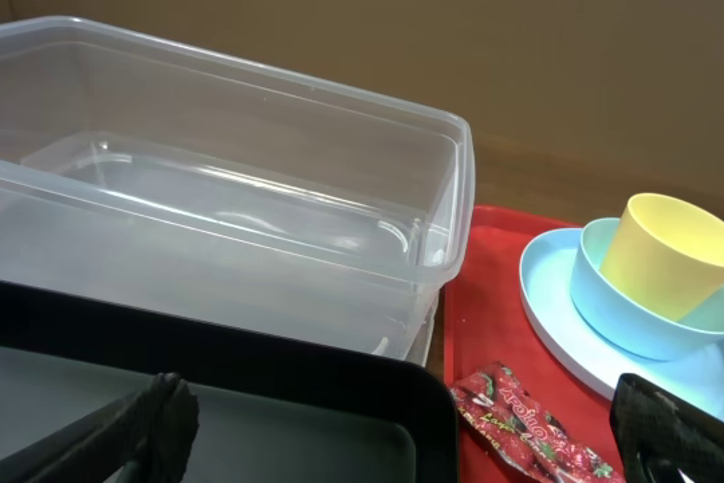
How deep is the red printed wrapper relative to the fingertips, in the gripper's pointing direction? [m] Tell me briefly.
0.099 m or so.

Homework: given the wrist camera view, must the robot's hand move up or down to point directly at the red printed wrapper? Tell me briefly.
The answer is down.

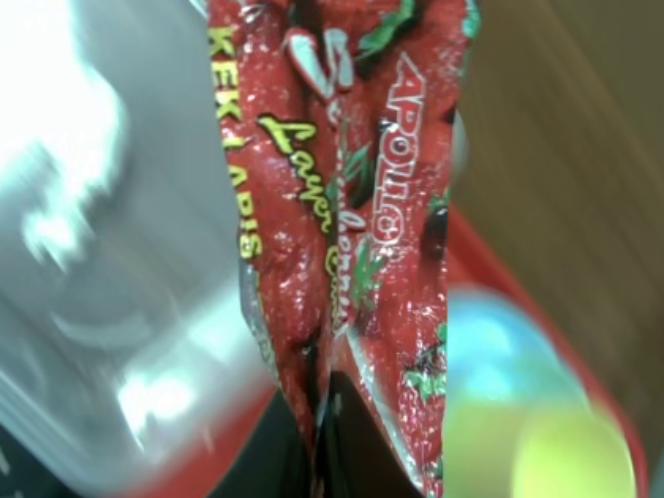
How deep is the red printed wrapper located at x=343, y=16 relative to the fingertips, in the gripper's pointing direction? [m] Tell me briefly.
0.017 m or so.

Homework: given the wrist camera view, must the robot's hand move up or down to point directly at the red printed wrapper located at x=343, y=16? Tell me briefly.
The answer is up.

